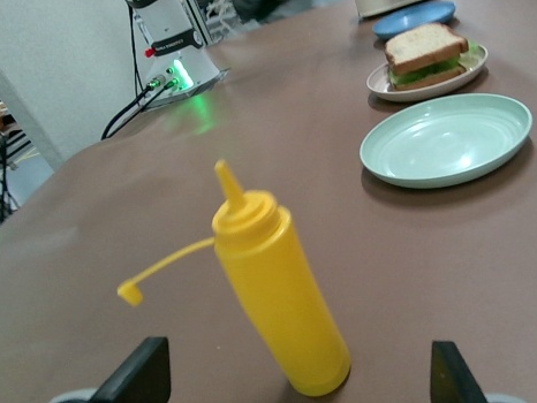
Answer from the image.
From the fingertips, the distance to the squeeze bottle comes to 7.8 cm.
